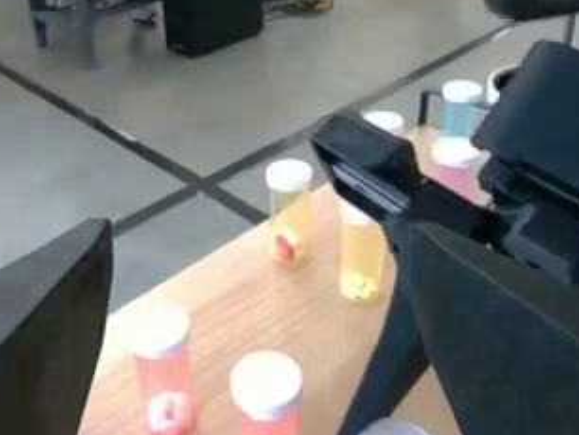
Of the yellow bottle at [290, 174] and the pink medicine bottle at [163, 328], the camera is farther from the yellow bottle.
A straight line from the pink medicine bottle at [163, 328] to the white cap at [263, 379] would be 4.9 centimeters long.
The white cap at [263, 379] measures 2.6 centimeters across.
